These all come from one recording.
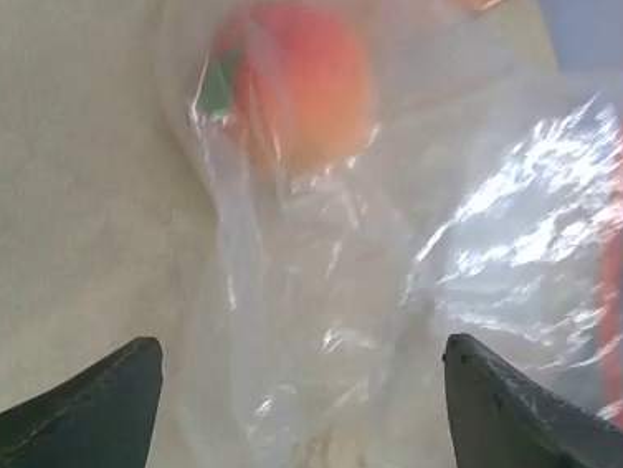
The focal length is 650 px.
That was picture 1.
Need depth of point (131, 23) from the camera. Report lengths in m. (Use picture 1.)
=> about 0.252m
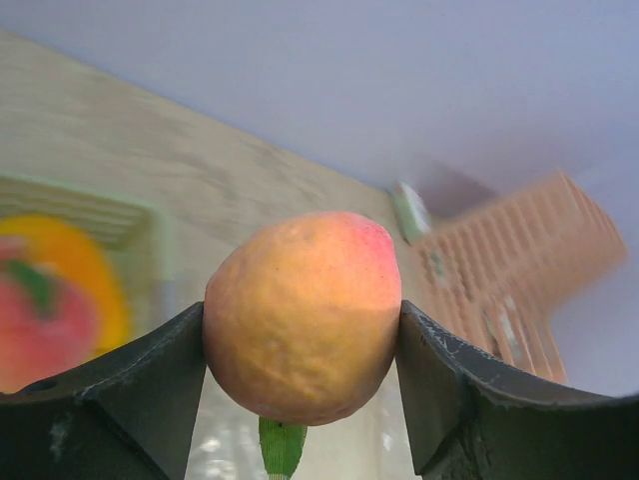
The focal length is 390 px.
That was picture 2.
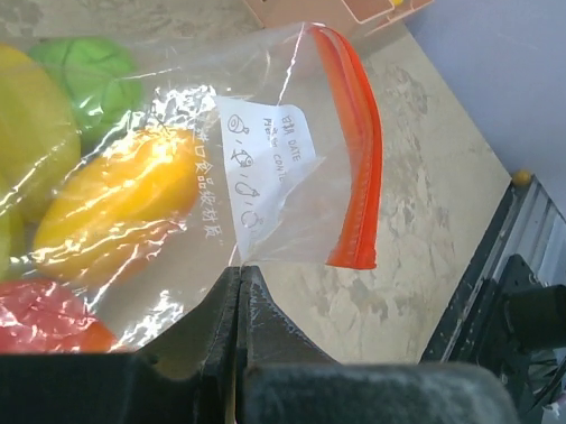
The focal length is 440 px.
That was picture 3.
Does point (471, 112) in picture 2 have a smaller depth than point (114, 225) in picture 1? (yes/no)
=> no
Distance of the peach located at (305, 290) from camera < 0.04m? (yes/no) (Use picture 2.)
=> no
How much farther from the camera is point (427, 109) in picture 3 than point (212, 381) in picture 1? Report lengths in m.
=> 0.333m
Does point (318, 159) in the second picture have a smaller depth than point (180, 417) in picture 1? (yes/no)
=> no
